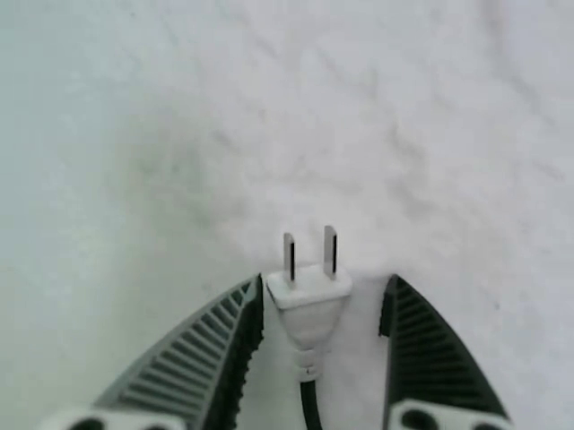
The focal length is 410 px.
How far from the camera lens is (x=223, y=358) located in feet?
0.313

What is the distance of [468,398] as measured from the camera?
0.081 metres

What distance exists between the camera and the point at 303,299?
12.2cm

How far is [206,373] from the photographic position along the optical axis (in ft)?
0.299

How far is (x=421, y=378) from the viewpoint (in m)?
0.087

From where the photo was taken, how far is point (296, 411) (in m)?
0.153

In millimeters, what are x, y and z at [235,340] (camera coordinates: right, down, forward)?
(-11, 32, 101)

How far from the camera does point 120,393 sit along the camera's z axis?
0.086m

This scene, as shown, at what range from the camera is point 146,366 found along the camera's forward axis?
0.093 m
